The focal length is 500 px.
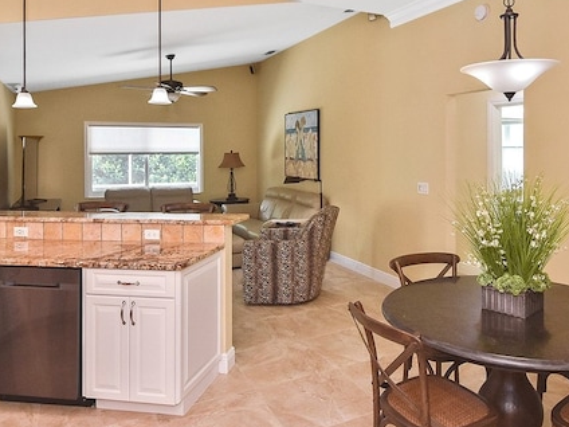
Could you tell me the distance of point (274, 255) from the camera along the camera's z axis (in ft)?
16.6

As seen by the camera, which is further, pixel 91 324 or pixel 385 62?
pixel 385 62

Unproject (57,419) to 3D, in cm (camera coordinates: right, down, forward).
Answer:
(-126, 114, 296)

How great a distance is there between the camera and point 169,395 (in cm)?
289

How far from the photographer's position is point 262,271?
16.6 ft

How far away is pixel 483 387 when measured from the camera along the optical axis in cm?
239

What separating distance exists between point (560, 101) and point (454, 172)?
137cm

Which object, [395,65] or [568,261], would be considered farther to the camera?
[395,65]

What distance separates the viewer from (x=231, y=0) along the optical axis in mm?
4595

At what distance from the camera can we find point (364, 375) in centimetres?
344

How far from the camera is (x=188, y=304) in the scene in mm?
2980

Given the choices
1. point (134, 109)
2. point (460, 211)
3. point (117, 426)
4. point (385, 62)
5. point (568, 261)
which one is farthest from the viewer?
point (134, 109)

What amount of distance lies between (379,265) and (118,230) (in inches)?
130

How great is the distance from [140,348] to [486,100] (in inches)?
183

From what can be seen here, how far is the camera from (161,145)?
8.92 meters

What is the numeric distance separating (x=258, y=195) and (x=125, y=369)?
6.87 meters

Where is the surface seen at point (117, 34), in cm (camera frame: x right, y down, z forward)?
(-166, -179, 501)

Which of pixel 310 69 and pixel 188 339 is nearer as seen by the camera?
pixel 188 339

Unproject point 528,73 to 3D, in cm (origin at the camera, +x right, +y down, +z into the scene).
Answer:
(105, -60, 204)

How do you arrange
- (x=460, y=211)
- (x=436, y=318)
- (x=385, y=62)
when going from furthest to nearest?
(x=385, y=62)
(x=460, y=211)
(x=436, y=318)

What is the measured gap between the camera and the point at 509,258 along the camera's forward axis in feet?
7.04

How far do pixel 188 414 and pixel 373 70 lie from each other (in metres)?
4.24

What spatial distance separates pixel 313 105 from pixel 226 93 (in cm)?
251
